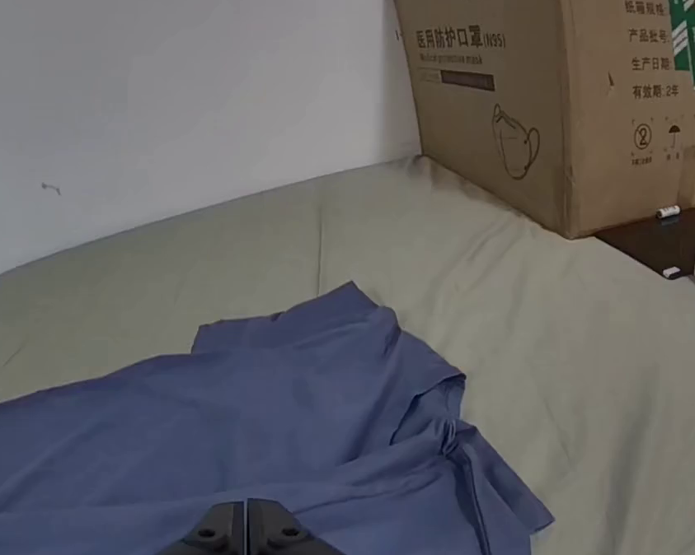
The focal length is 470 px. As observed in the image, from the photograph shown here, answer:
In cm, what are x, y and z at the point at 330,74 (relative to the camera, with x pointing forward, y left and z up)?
(106.2, 2.4, 48.4)

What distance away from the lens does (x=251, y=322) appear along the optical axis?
1.897ft

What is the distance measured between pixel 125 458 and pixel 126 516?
0.07 metres

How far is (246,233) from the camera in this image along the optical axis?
877 mm

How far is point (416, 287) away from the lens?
60.5cm

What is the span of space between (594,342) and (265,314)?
39.8 cm

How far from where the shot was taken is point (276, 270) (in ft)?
2.33

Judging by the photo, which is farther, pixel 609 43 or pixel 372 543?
pixel 609 43

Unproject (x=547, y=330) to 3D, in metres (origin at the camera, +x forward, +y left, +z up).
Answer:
(0.491, -0.222, -0.054)

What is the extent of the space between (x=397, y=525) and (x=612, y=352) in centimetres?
29.4

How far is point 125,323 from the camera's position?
2.075ft

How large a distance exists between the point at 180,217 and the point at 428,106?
0.65 m

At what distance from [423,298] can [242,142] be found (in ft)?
2.27

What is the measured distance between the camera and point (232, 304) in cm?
63.4

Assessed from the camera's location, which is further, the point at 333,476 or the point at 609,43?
the point at 609,43

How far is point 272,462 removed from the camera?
37.6cm

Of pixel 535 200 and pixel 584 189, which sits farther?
pixel 535 200

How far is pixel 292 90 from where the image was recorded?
3.462ft

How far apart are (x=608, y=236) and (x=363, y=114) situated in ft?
2.20

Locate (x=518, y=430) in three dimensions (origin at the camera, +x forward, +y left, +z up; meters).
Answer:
(0.377, -0.152, -0.126)

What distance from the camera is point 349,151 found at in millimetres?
1155

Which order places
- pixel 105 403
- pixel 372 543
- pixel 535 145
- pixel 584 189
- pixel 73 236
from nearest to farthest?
1. pixel 372 543
2. pixel 105 403
3. pixel 584 189
4. pixel 535 145
5. pixel 73 236

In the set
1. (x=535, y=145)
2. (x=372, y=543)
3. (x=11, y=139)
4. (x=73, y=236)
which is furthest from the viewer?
(x=73, y=236)
